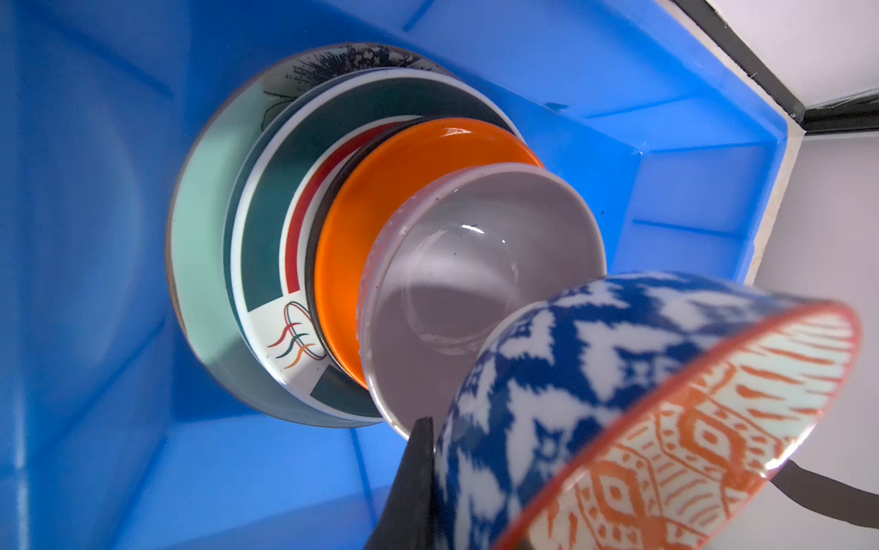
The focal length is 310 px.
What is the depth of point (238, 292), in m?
0.134
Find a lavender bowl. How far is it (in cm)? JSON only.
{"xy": [474, 266], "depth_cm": 15.6}
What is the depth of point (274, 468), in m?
0.154
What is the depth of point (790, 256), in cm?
50.7
